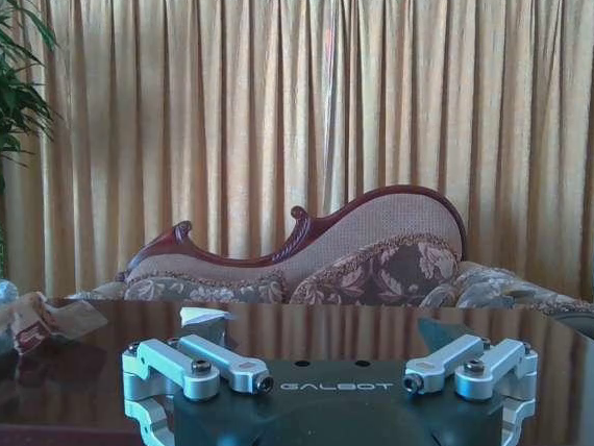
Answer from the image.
Query: I'd like the distance from the camera to pixel column 32, row 269.
Result: 9 feet.
Query: What's the camera's distance to pixel column 245, row 75?
Result: 8 feet.
Query: For this image, determine the depth of pixel column 571, row 224.
Result: 8 feet.
Query: How far is pixel column 51, row 218 from where the picture was taken?
Result: 8 feet.
Query: Estimate depth: pixel column 62, row 230.
Result: 8 feet.
Query: Work out how far pixel column 423, row 149 is from the camera's viewpoint.
Result: 8 feet.
Query: What's the depth of pixel column 368, row 0 in this frame?
Result: 8 feet.
